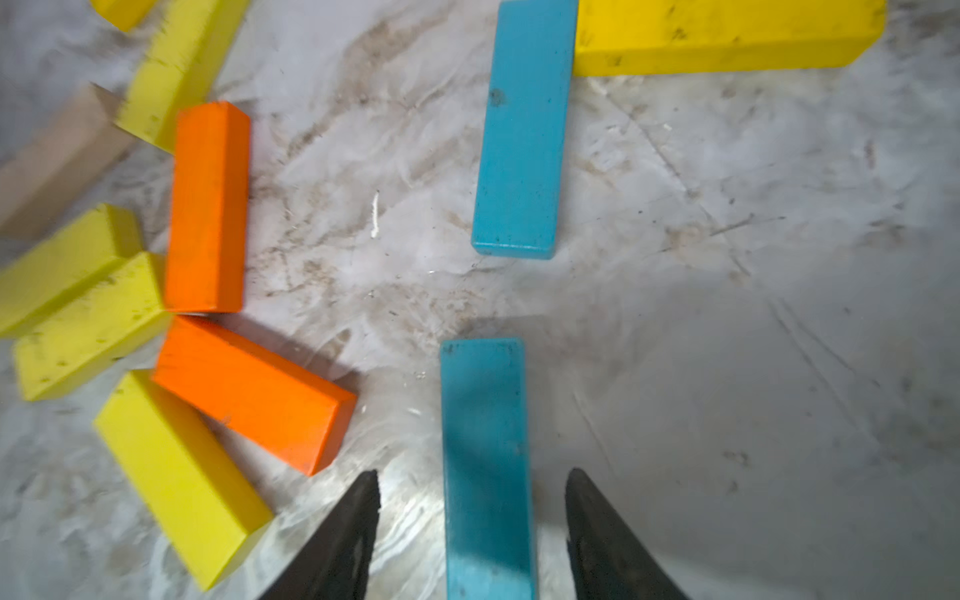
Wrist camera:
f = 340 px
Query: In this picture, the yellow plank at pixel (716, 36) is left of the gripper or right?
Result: I'm going with right.
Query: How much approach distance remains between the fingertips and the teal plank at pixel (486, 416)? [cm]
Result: Approximately 2.2cm.
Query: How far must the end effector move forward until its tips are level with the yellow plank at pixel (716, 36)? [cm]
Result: Approx. 7.2cm.
